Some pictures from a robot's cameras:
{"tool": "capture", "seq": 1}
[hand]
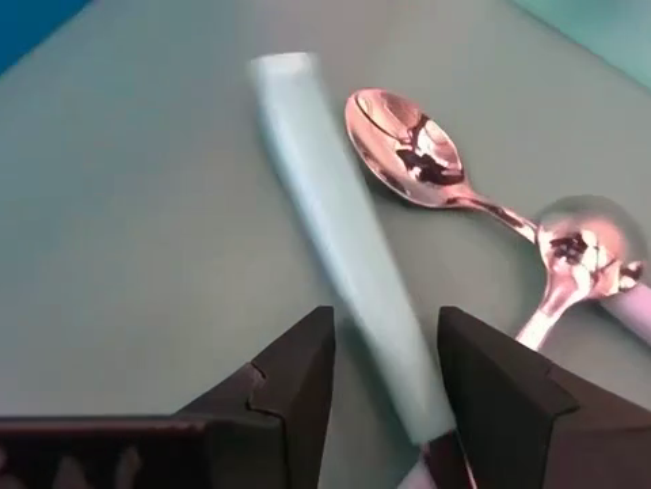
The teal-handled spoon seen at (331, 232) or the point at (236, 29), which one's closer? the teal-handled spoon seen at (331, 232)
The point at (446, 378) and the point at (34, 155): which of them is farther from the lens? the point at (34, 155)
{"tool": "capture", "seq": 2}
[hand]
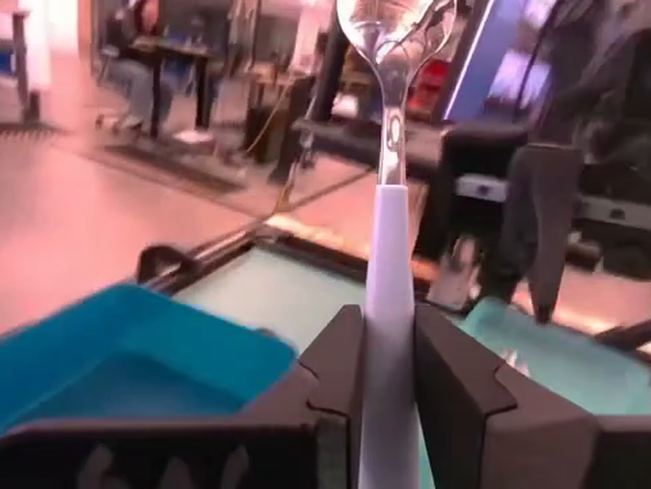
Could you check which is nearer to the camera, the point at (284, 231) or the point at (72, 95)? the point at (284, 231)
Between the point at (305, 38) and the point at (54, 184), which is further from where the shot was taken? the point at (305, 38)
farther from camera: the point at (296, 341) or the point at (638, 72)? the point at (296, 341)
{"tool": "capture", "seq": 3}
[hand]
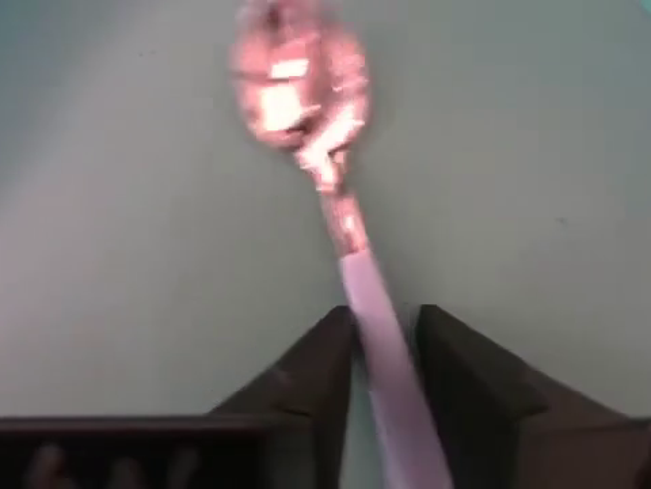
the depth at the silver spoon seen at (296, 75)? 9.7 cm
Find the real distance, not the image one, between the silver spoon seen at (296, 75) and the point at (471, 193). 4.6 cm
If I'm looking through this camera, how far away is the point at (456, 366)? 7.7 cm
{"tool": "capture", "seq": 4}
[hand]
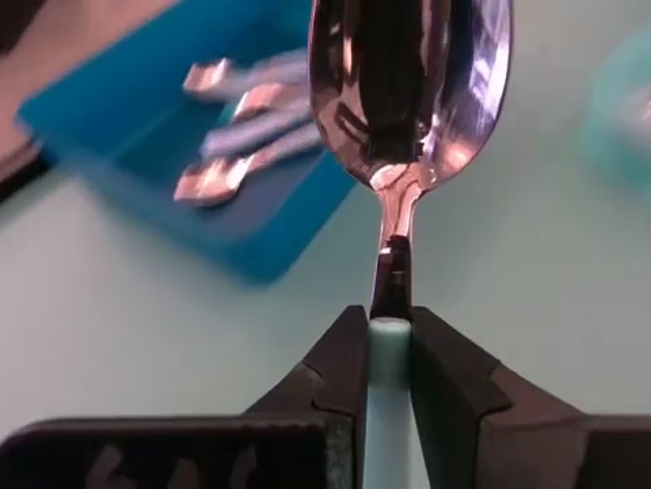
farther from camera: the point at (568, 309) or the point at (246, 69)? the point at (246, 69)
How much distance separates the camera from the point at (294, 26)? 41.4 cm
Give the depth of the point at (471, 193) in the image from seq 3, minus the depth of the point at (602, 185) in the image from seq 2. -9.8 cm
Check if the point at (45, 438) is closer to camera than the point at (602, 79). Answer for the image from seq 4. yes
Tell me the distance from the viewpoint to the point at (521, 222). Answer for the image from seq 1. 11.8 cm
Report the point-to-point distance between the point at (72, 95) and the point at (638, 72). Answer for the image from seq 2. 582.9 cm
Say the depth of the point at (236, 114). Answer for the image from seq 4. 34.6 cm
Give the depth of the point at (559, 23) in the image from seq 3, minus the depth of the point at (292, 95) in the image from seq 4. -26.2 cm
